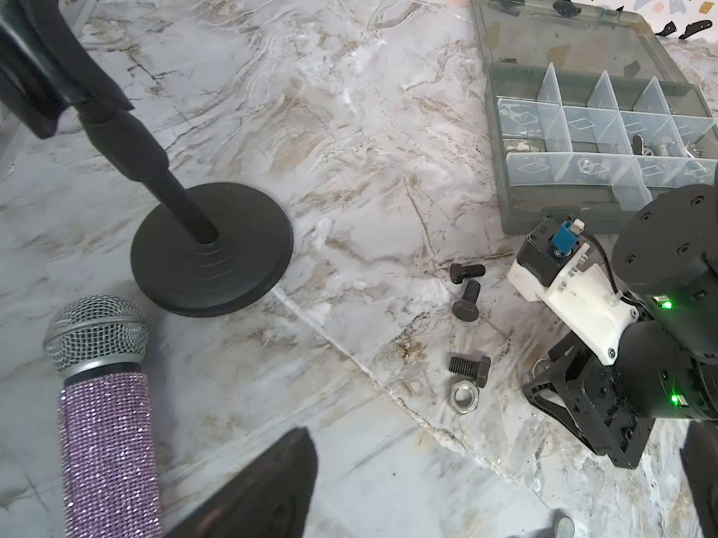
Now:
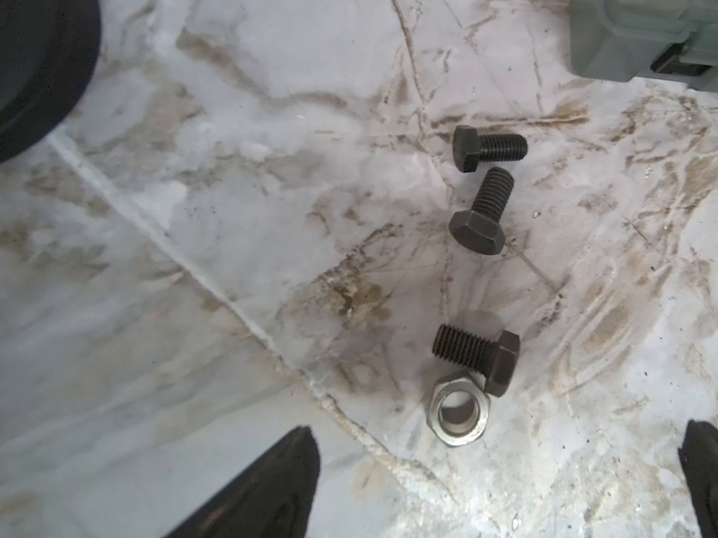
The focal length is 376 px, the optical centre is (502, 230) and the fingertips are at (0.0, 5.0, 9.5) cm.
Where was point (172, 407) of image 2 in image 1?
[327, 409]
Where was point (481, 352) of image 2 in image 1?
[472, 367]
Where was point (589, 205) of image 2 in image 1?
[519, 294]
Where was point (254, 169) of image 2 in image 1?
[360, 293]
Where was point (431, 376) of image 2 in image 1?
[448, 384]
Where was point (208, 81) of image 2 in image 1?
[338, 257]
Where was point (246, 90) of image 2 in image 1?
[355, 259]
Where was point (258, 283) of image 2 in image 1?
[364, 346]
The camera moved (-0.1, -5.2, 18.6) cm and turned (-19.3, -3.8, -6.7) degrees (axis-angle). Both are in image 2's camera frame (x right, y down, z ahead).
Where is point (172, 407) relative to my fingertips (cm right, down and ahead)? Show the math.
In image 1: (327, 409)
Lens distortion: small
Corrected for the turn = (327, 409) rotated by (19.3, 3.8, 6.7) degrees = (359, 251)
Shift in x = 359 - 172 = 187 px
Pixels from centre = 359 - 502 = -143 px
Depth = (focal length * move right - pixels from centre * move ahead) / shift = (376 * (-0.1) - (-143) * 18.6) / 187 = (-37.6 - (-2659.8)) / 187 = 2622.2 / 187 = 14.0 cm
Right of the camera ≈ -12.3 cm
Down from the camera ≈ 6.2 cm
From the fingertips = (right, down, depth) - fingertips = (-12.3, 6.2, 14.0) - (0.0, 5.0, 9.5) = (-12.3, 1.2, 4.5) cm
If I closed now, would that point be between the fingertips? no
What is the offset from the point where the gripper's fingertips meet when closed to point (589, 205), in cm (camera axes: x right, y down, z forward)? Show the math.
In image 1: (519, 294)
Lens distortion: small
Corrected for the turn = (519, 294) rotated by (19.3, 3.8, 6.7) degrees = (544, 169)
Shift in x = 544 - 589 = -45 px
Pixels from centre = 544 - 502 = 42 px
Depth = (focal length * move right - pixels from centre * move ahead) / shift = (376 * (-0.1) - 42 * 18.6) / (-45) = (-37.6 - 781.2) / (-45) = -818.8 / (-45) = 18.2 cm
Right of the camera = (x - centre x) * depth / focal length = (589 - 502) * 18.2 / 376 = 4.2 cm
Down from the camera = (y - centre y) * depth / focal length = (205 - 230) * 18.2 / 376 = -1.2 cm
From the fingertips = (right, down, depth) - fingertips = (4.2, -1.2, 18.2) - (0.0, 5.0, 9.5) = (4.2, -6.2, 8.7) cm
If I closed now, would that point be between the fingertips? no
